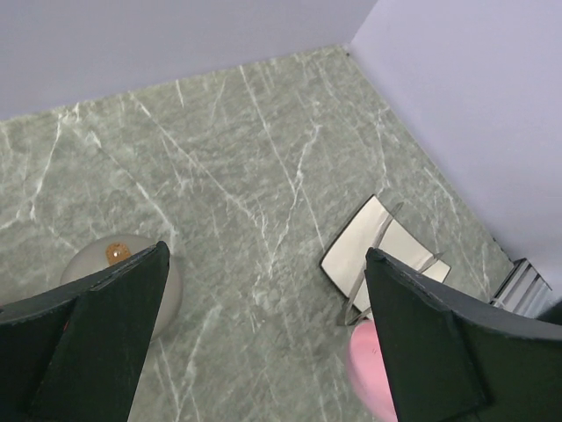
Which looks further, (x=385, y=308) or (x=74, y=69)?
(x=74, y=69)

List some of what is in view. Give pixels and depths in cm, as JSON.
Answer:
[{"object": "pink lid", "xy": [373, 369], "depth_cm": 53.9}]

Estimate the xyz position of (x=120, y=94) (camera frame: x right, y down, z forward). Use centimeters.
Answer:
(-27.2, -20.2, 58.2)

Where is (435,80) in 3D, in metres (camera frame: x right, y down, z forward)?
(0.368, -0.314, 0.808)

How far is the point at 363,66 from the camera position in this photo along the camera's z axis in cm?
91.2

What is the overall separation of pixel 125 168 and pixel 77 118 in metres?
0.111

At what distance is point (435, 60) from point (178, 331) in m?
0.786

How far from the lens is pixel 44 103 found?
1.681ft

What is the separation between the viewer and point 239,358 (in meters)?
0.479

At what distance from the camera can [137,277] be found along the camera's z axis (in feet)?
0.386

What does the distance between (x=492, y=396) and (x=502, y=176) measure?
87.1 centimetres

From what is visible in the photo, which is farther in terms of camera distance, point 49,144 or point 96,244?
point 49,144

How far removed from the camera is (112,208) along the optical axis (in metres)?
0.497

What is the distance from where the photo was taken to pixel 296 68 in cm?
78.9

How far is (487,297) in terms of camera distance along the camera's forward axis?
72.1 cm

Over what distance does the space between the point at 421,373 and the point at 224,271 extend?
45.2cm

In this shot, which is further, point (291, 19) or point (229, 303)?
point (291, 19)

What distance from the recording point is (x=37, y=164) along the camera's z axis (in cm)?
48.1
